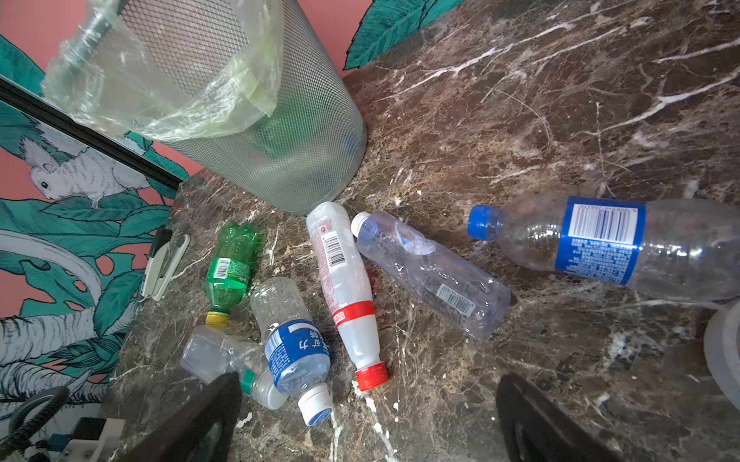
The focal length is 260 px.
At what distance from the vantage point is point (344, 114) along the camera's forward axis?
36.1 cm

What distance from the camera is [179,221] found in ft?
2.306

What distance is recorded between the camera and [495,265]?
25.6cm

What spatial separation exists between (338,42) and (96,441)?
0.683m

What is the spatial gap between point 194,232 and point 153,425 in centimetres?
37.0

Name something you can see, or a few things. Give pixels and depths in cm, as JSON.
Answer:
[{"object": "blue-capped bottle", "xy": [600, 244], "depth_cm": 17.4}]

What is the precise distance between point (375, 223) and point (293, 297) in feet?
0.459

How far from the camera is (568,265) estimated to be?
0.191m

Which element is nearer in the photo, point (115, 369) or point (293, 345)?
point (293, 345)

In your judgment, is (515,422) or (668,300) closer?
(515,422)

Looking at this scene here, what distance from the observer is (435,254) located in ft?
0.781

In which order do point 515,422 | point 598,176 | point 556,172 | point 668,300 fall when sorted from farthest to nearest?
point 556,172 → point 598,176 → point 668,300 → point 515,422

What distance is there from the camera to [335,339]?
1.049ft

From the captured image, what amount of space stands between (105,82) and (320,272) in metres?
0.235

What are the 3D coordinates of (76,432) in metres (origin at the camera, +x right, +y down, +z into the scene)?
(-0.340, 0.210, 0.301)

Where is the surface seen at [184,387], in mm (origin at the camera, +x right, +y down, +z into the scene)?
(-308, 233, 435)

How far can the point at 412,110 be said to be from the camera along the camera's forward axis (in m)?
0.398

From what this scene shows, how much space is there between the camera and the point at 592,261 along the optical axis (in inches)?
7.06
